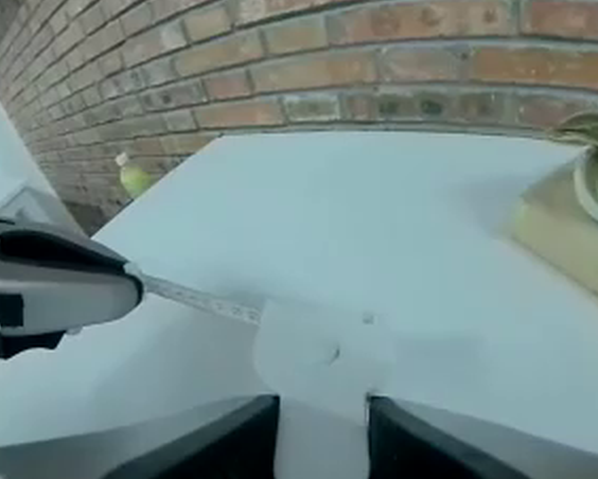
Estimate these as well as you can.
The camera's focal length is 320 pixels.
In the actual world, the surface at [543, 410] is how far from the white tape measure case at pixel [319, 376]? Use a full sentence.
The surface at [543, 410] and the white tape measure case at pixel [319, 376] sit about 14.8 centimetres from each other.
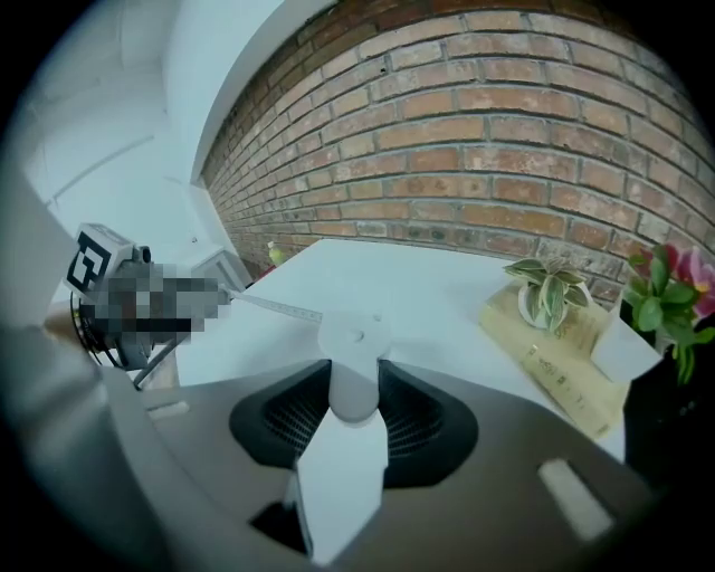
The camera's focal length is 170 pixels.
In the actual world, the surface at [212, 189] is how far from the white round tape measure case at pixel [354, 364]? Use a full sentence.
The surface at [212, 189] and the white round tape measure case at pixel [354, 364] sit about 190.6 centimetres from each other.
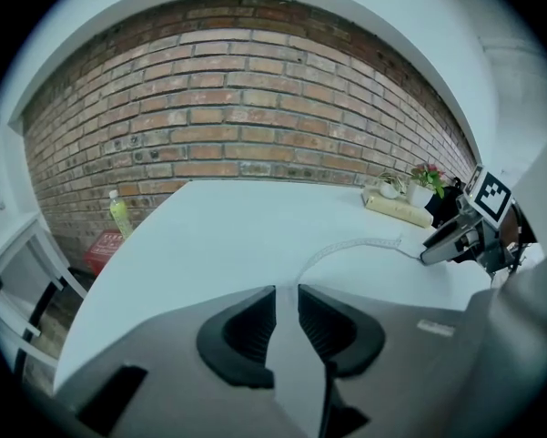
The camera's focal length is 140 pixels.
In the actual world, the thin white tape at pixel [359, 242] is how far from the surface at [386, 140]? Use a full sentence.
The thin white tape at pixel [359, 242] and the surface at [386, 140] sit about 58.6 centimetres from each other.
